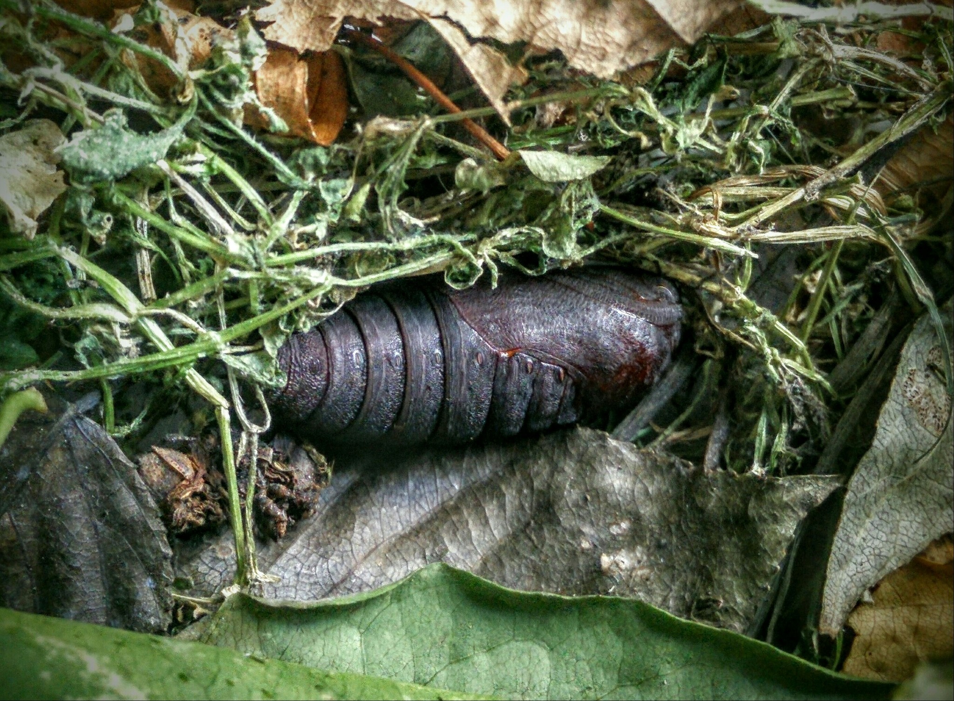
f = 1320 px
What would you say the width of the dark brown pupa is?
1.9 cm
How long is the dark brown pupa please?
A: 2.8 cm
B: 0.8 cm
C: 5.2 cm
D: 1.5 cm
C
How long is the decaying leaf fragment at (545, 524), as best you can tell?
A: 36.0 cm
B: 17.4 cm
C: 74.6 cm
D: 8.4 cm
D
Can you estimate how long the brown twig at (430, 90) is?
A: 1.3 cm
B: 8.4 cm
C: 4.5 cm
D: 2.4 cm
D
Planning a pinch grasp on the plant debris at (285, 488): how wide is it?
1.0 cm
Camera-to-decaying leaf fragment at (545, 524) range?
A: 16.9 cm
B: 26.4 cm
A
